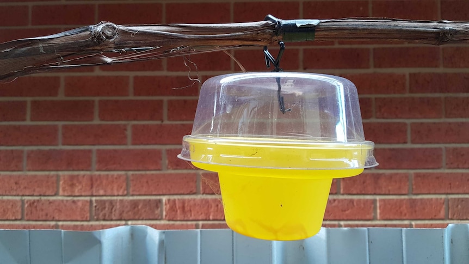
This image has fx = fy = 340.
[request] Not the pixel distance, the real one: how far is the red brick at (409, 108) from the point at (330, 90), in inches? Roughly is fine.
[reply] 24
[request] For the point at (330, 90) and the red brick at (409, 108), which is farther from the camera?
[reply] red brick at (409, 108)
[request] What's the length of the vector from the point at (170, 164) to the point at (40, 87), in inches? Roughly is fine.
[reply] 21
